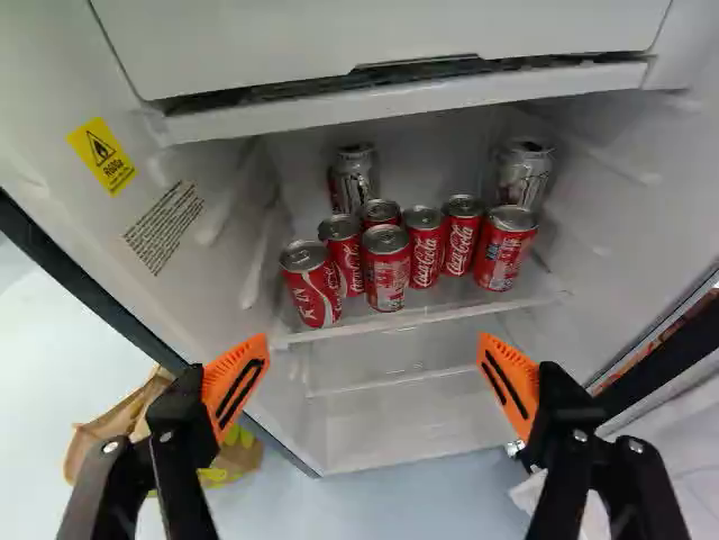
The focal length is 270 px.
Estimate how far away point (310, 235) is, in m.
0.537
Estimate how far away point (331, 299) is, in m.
0.319
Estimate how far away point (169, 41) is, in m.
0.135
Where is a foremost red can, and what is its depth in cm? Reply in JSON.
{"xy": [510, 227], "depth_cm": 29.9}
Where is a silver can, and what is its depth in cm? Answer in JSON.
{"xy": [525, 160], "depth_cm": 31.2}
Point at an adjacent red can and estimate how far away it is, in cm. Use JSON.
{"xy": [340, 231], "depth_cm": 32.0}
